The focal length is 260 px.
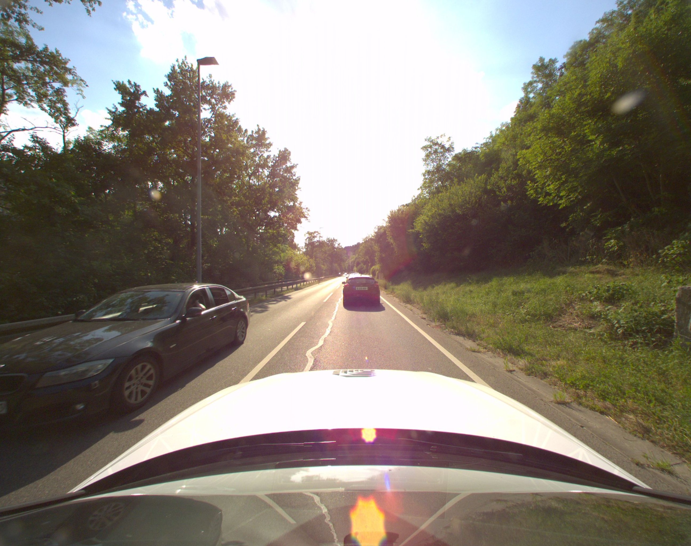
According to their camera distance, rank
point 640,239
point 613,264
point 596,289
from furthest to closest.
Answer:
point 613,264, point 640,239, point 596,289

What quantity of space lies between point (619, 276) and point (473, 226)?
311 inches

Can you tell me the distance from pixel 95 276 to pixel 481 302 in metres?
13.7

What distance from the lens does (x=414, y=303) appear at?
12.3m

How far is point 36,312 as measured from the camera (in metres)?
8.22

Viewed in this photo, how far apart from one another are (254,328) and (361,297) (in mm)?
5609

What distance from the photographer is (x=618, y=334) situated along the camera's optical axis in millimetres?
4383

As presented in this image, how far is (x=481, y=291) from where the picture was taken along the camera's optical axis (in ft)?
33.1

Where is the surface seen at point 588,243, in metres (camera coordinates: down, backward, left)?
(-0.89, -8.44, -7.77)

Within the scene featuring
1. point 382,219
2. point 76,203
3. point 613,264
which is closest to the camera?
point 613,264

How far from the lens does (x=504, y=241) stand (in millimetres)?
12969

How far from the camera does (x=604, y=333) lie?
4.72m

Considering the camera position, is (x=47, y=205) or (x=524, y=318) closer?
(x=524, y=318)

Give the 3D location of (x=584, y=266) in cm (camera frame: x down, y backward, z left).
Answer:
(-16, -811, -734)

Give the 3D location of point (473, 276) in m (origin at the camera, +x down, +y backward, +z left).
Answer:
(0.27, -13.34, -6.35)

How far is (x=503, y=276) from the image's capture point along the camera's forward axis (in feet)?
36.5

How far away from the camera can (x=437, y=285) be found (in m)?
15.6

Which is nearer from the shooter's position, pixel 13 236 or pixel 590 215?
pixel 590 215

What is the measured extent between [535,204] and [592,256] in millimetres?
2662

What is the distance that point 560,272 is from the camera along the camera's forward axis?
8.74m

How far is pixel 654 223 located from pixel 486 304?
4.89 meters

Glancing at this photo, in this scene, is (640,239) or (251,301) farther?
(640,239)

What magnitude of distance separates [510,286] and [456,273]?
817 centimetres
